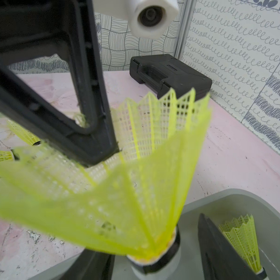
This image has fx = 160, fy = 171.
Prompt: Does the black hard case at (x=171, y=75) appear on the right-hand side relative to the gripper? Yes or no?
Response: yes

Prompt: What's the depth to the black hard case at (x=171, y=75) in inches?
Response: 18.8

